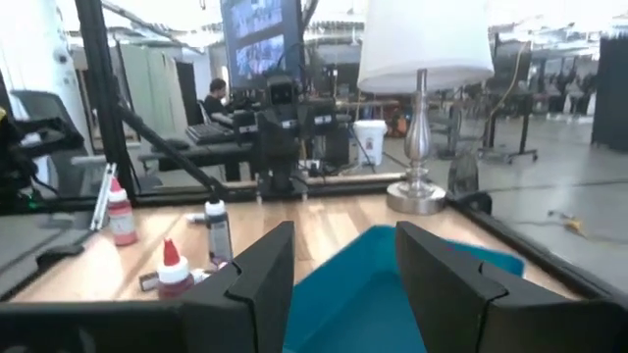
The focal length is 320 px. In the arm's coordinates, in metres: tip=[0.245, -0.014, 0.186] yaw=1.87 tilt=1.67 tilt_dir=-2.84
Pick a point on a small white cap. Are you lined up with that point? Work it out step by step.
Small white cap: at (173, 274)
Spot straight below the gripper: below the image
Offset right in the image: about -0.140 m
Offset up in the image: about 0.166 m
Image right, in the arm's axes = (cos(yaw), sin(yaw)) = (cos(1.87), sin(1.87)) = (-0.295, 0.956)
Image up, in the arm's axes = (-sin(yaw), cos(yaw)) = (-0.956, -0.295)
Move = offset right * image right + offset up * image up = -0.140 * (-0.295, 0.956) + 0.166 * (-0.956, -0.295) = (-0.117, -0.183) m
Goal = tip + move = (0.245, -0.014) + (-0.117, -0.183) = (0.128, -0.197) m
Length of the move = sqrt((-0.117)^2 + (-0.183)^2) = 0.217 m
Lined up (within 0.02 m)? 0.217 >= 0.02, so no
